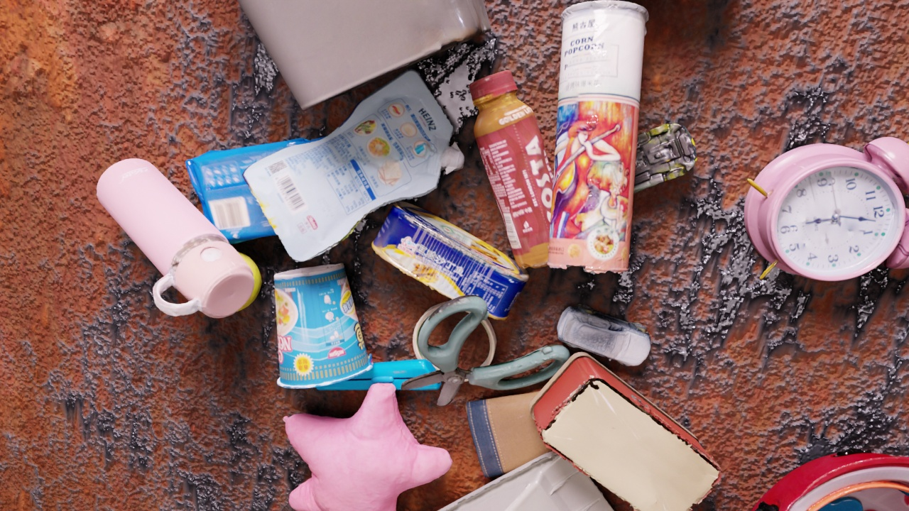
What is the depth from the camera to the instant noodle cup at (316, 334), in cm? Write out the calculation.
Opposite edges: (322, 265), (322, 386)
True span across the line of sight ≈ 12.2 cm
Apparent span = 386 − 265 = 121 px
Focal length ≈ 650 px
Depth = focal length × true span ÷ apparent span = 650 × 12.2 ÷ 121 = 65.5 cm
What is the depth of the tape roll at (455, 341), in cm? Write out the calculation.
Opposite edges: (412, 336), (495, 335)
True span across the line of sight ≈ 8.6 cm
Apparent span = √((495 − 412)² + (336 − 335)²) = 83 px
Depth = focal length × true span ÷ apparent span = 650 × 8.6 ÷ 83 = 67.3 cm
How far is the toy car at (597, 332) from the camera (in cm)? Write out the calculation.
Opposite edges: (558, 320), (649, 351)
True span across the line of sight ≈ 9.3 cm
Apparent span = √((649 − 558)² + (351 − 320)²) = 96 px
Depth = focal length × true span ÷ apparent span = 650 × 9.3 ÷ 96 = 63.0 cm
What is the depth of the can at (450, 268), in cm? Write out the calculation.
Opposite edges: (383, 223), (515, 296)
True span across the line of sight ≈ 14.4 cm
Apparent span = √((515 − 383)² + (296 − 223)²) = 151 px
Depth = focal length × true span ÷ apparent span = 650 × 14.4 ÷ 151 = 62.0 cm
